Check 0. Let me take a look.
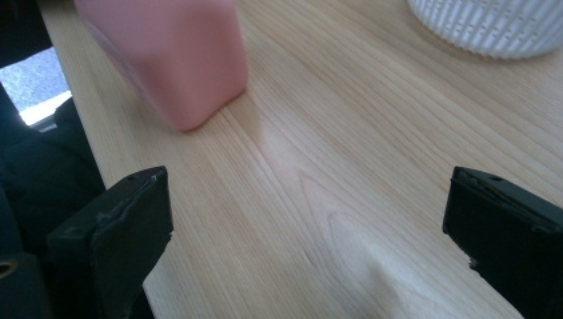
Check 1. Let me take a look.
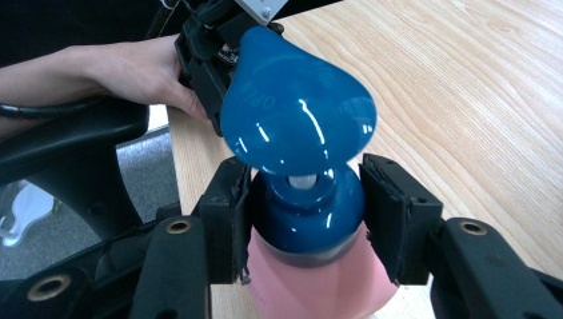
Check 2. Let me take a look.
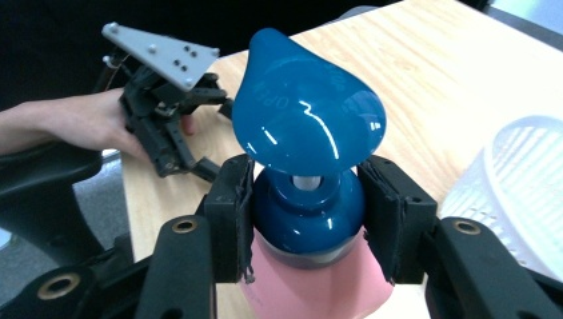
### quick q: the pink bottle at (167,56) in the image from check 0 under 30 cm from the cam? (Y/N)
Y

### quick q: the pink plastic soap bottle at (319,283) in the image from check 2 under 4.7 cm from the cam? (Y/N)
N

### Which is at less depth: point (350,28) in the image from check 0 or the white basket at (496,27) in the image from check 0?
the white basket at (496,27) in the image from check 0

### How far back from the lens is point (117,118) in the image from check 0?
~20 cm

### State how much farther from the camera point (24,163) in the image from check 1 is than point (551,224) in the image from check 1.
~7 cm

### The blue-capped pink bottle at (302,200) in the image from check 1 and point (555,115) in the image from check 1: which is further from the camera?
point (555,115) in the image from check 1

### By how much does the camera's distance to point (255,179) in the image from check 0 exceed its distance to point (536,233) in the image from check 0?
~11 cm

